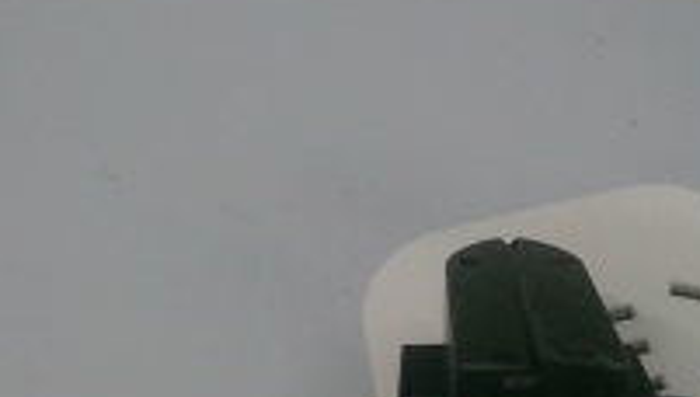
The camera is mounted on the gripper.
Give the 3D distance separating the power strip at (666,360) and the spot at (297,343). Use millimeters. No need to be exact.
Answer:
76
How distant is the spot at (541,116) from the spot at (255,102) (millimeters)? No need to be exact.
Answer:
74
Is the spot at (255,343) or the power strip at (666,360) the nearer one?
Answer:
power strip at (666,360)
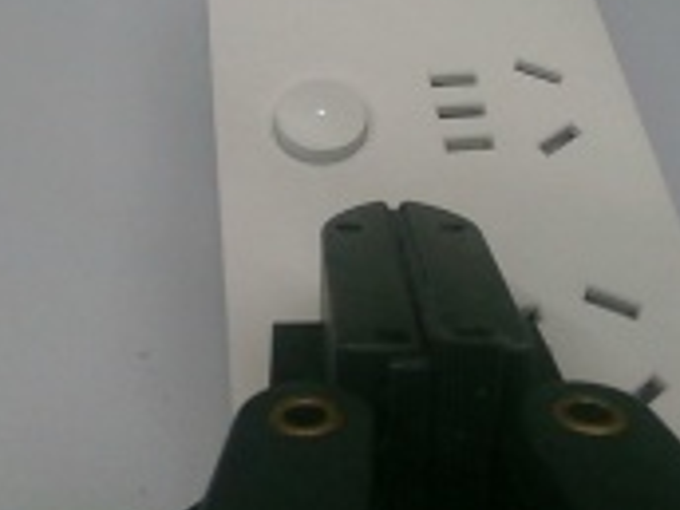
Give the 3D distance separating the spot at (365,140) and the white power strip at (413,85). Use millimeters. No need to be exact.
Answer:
13
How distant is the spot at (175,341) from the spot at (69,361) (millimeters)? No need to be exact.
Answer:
18
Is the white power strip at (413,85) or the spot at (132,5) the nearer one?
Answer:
white power strip at (413,85)
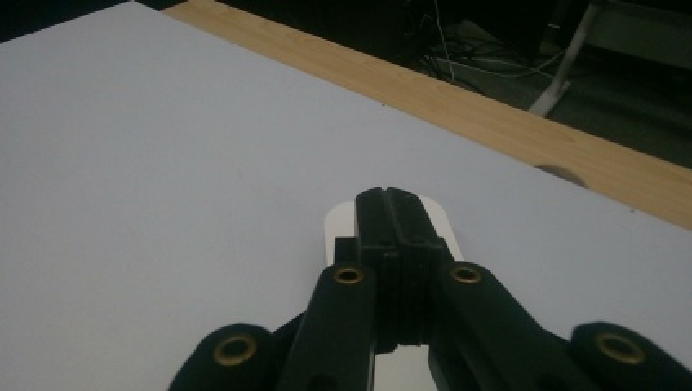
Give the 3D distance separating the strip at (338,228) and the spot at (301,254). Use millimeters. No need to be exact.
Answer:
40
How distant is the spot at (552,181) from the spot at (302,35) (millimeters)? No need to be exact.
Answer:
337
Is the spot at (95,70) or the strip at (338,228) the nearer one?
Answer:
strip at (338,228)
